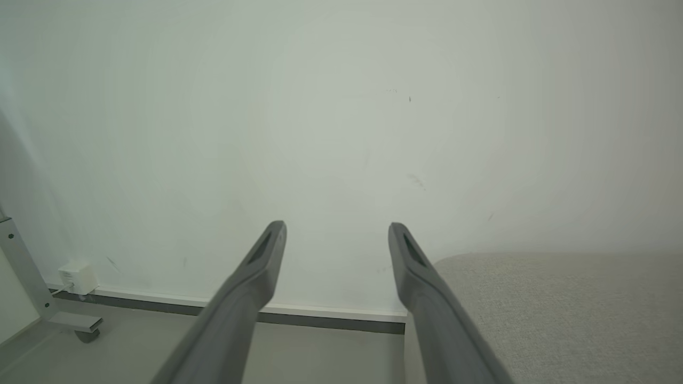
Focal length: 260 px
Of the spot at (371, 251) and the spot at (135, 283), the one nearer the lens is the spot at (371, 251).
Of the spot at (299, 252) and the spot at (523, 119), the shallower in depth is the spot at (523, 119).
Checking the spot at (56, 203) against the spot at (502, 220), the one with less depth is the spot at (502, 220).
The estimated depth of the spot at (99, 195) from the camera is 707 millimeters.
